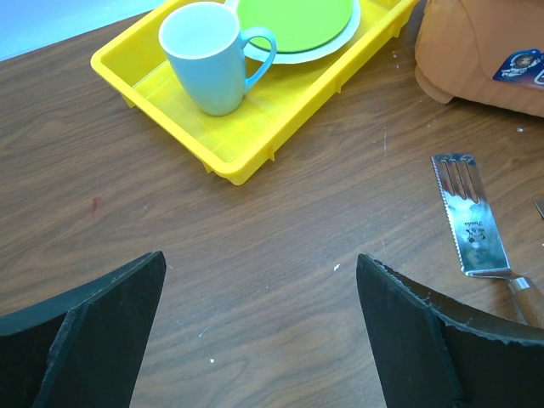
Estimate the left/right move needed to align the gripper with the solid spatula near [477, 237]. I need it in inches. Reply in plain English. Relative to the jaws, the side-to-side position of the solid spatula near [477, 237] is 8.5 inches to the right.
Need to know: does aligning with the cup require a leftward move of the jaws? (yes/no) Yes
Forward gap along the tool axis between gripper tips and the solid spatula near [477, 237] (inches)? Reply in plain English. Ignoring sideways offset, the solid spatula near [477, 237] is ahead of the fingertips along the approach axis by 4.7 inches.
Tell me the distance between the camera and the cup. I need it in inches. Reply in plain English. The cup lies at roughly 13.9 inches from the camera.
